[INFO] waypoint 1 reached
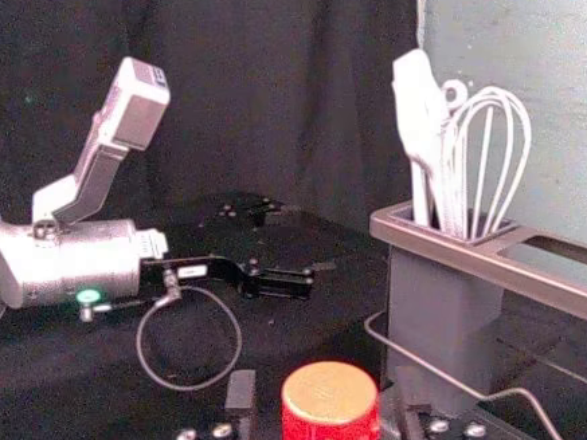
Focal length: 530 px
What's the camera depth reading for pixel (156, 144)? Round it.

Along the camera's viewing axis, pixel (156, 144) is 82 cm out.

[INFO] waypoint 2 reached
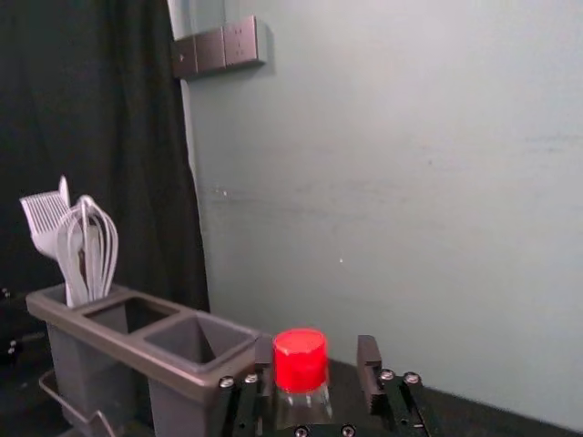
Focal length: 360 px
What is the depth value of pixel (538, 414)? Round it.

The camera is separated from pixel (538, 414) by 64 cm.

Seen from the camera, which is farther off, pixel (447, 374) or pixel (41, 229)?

Of pixel (447, 374) and pixel (41, 229), the more distant from the viewpoint is pixel (447, 374).

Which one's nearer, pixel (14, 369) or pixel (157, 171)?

Weighing pixel (14, 369) against pixel (157, 171) for camera distance, the nearer is pixel (14, 369).

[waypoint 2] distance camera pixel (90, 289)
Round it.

Pixel (90, 289) is at a depth of 30 cm.

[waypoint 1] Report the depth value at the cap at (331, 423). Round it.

The distance from the camera to the cap at (331, 423) is 14 cm.

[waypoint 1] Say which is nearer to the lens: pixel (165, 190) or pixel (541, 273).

From the camera's viewpoint, the closer of pixel (165, 190) and pixel (541, 273) is pixel (541, 273).

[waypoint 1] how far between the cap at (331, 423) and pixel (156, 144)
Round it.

The vector from the cap at (331, 423) to pixel (156, 144) has a length of 74 cm.

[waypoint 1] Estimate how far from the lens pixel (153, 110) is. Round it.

Relative to the camera, pixel (153, 110) sits at a depth of 31 cm.

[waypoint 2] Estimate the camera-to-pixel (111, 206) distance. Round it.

Along the camera's viewing axis, pixel (111, 206) is 87 cm out.

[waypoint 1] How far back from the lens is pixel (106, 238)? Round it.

Pixel (106, 238) is at a depth of 37 cm.

